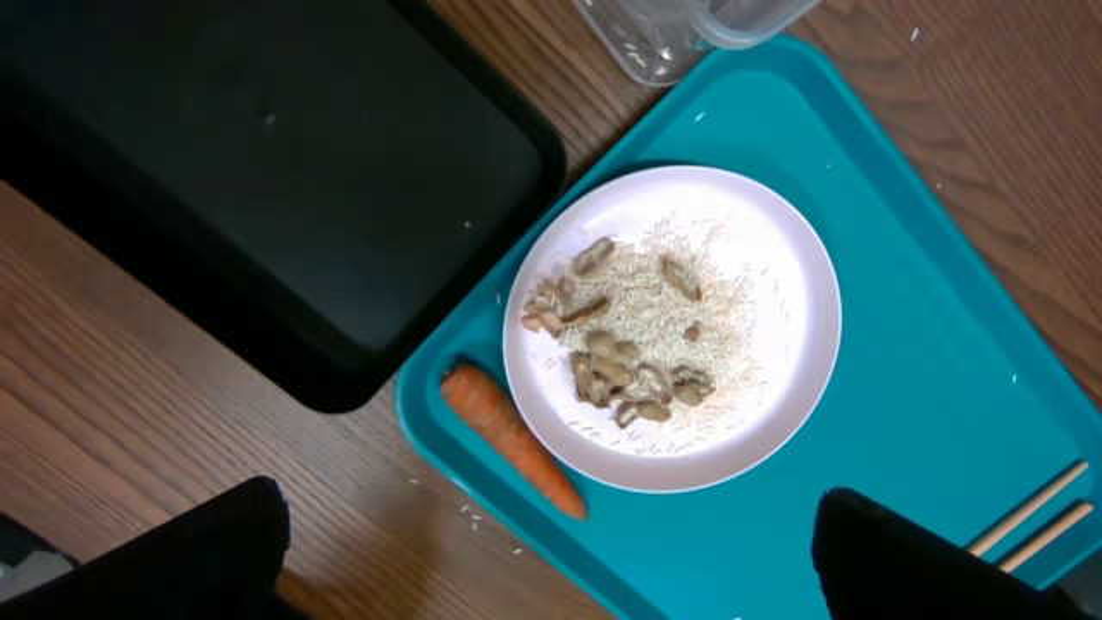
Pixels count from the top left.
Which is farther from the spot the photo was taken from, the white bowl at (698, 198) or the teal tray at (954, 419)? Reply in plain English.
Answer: Of the white bowl at (698, 198) and the teal tray at (954, 419), the one sitting further away is the teal tray.
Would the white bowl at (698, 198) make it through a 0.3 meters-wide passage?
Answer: yes
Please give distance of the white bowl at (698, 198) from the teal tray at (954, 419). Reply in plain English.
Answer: A string stretched from the white bowl at (698, 198) to the teal tray at (954, 419) would measure 0.22 meters.
